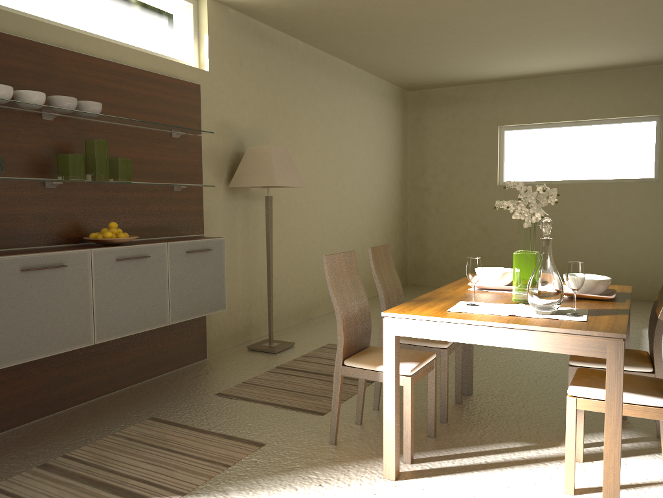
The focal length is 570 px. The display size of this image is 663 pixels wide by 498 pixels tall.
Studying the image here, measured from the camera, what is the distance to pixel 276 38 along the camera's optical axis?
18.5 feet

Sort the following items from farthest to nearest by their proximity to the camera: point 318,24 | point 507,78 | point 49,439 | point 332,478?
point 507,78
point 318,24
point 49,439
point 332,478

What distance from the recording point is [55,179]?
352 centimetres

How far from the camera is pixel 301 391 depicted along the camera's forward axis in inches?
155

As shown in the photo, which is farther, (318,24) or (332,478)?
(318,24)

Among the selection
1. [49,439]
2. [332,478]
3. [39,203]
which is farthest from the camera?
[39,203]

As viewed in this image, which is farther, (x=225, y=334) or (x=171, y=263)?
(x=225, y=334)

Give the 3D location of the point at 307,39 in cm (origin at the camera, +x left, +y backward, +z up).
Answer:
(25, -600, 218)

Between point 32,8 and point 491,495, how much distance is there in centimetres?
374

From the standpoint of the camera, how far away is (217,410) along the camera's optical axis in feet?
11.9

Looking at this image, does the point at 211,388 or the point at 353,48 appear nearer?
the point at 211,388

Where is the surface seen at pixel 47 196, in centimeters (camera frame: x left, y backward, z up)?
(172, -348, 32)

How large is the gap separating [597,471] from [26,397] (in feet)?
10.3

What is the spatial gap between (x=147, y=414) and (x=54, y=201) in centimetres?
142

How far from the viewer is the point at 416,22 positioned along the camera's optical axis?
17.9 feet

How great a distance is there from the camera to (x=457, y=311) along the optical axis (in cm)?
262

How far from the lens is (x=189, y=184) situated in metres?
4.56

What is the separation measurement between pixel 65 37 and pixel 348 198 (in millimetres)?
4057

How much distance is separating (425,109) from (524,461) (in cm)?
664

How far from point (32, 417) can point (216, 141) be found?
2.55 m

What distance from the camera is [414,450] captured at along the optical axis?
2998 millimetres

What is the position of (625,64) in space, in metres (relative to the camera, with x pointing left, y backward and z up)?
(-3.67, -7.18, 2.30)

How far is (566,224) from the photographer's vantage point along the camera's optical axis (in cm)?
786
